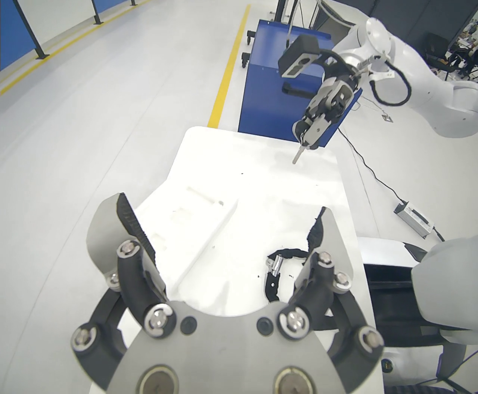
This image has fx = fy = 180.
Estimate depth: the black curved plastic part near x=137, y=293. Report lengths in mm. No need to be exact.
70 millimeters
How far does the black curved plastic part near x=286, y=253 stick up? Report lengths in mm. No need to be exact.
15 millimeters
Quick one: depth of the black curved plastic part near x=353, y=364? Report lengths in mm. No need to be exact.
57 millimeters
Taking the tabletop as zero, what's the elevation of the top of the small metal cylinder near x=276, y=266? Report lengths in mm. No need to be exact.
39 millimeters
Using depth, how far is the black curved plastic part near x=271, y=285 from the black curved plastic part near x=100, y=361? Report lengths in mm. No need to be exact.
408 millimeters
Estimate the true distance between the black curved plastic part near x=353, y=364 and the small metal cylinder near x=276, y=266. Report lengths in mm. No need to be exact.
384 millimeters
